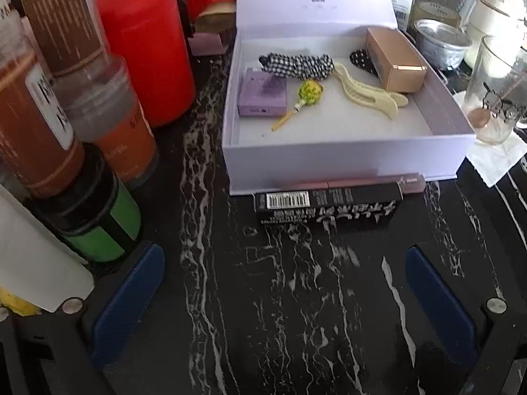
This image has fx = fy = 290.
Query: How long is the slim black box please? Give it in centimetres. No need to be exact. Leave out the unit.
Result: 12
